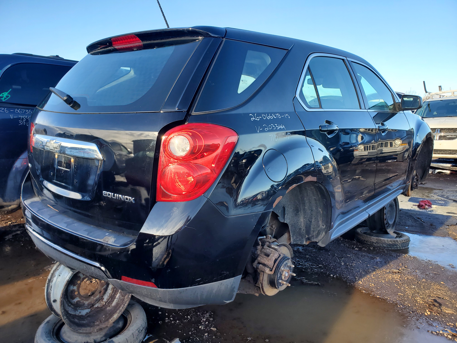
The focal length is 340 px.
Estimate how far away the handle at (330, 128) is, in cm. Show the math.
Edge pixels: (319, 129), (338, 127)
Real span: about 11.5 cm
Span in the image = sqrt((338 - 319)^2 + (129 - 127)^2) = 19 px
Depth = focal length * real span / span in the image = 340 * 11.5 / 19 = 205.8 cm
